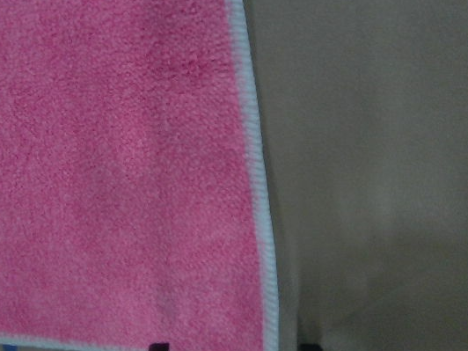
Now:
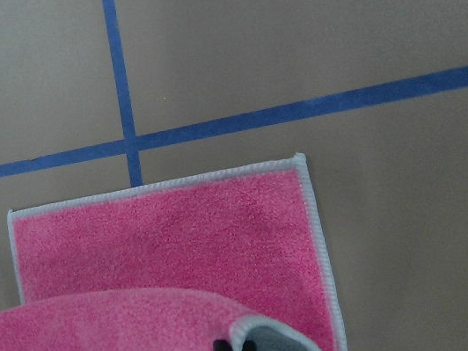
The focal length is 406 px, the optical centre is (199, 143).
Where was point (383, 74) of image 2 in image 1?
out of view
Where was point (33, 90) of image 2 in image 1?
out of view
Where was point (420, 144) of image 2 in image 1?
out of view
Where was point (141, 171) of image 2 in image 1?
out of view
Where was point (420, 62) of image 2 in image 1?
out of view
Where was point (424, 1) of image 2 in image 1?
out of view
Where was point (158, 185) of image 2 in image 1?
out of view
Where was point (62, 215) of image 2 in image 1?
out of view
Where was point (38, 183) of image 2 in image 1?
out of view
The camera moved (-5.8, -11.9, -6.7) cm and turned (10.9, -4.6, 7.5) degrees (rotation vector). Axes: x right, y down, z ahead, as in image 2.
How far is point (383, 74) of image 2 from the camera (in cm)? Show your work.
Same point in image 1: out of view, so can't triangulate
Depth by eye ~ 21.4 cm
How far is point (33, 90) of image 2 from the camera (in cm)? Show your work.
Same point in image 1: out of view, so can't triangulate
Depth by eye ~ 32.0 cm
